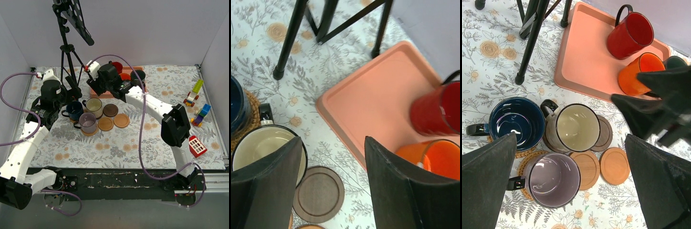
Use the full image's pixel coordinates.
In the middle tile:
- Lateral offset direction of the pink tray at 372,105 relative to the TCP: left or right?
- Right
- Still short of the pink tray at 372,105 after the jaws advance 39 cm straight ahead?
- No
